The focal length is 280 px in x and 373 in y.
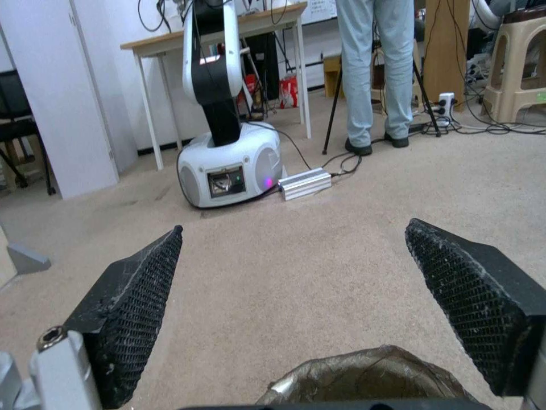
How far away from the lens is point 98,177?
6.909 ft

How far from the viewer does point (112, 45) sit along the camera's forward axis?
8.008 ft

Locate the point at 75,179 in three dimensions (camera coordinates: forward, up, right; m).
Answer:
(2.075, 0.159, -1.494)

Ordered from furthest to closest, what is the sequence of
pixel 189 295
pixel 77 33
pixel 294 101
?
pixel 294 101 → pixel 77 33 → pixel 189 295

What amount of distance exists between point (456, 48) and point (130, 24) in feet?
8.630

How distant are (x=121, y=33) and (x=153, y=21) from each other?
298mm

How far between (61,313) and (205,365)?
0.622 m

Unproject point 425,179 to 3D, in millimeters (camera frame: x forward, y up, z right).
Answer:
(1238, 92, 684)

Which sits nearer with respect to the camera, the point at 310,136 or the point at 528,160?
the point at 528,160

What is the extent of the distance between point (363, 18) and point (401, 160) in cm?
61.9

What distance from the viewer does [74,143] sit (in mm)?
2012

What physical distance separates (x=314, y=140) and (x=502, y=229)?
1.357 metres

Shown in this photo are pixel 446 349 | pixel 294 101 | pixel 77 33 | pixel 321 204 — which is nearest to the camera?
pixel 446 349

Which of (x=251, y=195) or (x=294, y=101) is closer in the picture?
(x=251, y=195)

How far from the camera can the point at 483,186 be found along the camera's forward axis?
1094 millimetres

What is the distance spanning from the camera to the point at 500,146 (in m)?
1.369

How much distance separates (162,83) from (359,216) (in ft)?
7.094

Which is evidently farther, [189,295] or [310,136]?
[310,136]

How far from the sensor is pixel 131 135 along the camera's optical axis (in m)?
2.625

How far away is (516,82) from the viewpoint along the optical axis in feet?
5.027

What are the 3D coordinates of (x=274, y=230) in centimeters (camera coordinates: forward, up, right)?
(113.2, -7.1, 0.7)

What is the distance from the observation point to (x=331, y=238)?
1.007 metres

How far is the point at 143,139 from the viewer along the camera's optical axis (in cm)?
272.6
